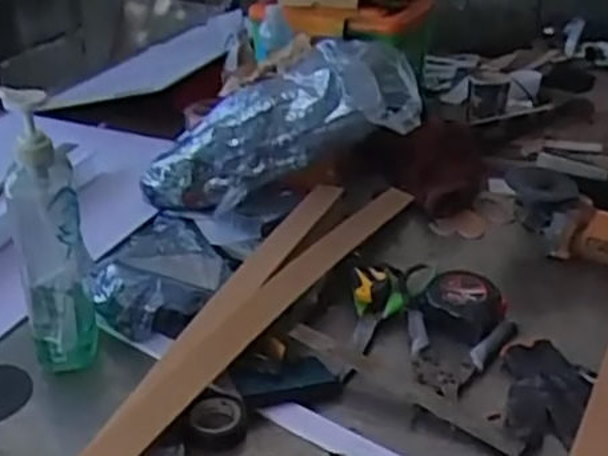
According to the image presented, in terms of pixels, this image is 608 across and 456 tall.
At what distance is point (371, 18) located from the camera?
1372 mm

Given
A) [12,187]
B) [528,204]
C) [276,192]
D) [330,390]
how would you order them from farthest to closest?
[276,192], [528,204], [330,390], [12,187]

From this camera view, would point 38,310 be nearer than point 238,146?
Yes

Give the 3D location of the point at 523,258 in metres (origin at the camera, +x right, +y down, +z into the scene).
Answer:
(0.284, 0.039, 1.030)

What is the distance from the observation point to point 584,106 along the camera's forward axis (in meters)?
1.46

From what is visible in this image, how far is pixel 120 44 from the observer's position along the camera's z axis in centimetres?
253.9

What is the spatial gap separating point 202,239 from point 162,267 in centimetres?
9.8

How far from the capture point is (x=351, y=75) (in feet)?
3.23

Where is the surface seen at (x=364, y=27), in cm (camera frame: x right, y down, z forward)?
(10.8, -35.7, 140.6)

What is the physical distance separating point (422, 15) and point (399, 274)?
0.75 metres

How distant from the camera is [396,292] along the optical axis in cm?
89.4

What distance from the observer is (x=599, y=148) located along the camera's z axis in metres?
1.30

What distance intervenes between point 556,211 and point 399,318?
27.2 cm

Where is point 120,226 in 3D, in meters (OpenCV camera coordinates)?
(-0.254, -0.003, 1.082)

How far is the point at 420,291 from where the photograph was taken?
89.9cm

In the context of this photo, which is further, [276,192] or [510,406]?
[276,192]

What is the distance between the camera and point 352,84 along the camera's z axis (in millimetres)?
987

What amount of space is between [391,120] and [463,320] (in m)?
0.31

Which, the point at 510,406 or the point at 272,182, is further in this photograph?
the point at 272,182

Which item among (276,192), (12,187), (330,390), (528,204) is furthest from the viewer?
(276,192)

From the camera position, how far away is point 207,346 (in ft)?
2.57

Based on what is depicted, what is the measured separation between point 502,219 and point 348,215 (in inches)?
8.49

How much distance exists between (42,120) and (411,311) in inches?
31.53
